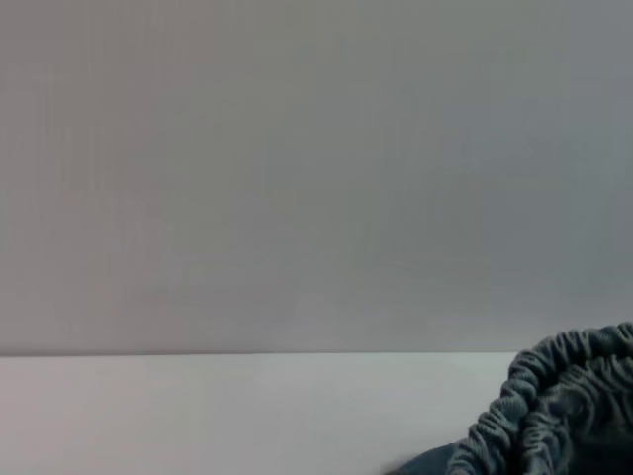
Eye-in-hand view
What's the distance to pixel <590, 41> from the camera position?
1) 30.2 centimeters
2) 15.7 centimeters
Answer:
1
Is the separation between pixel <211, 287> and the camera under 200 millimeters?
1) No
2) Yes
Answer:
1
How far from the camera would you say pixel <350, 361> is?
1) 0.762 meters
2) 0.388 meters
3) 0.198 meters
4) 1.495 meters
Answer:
2
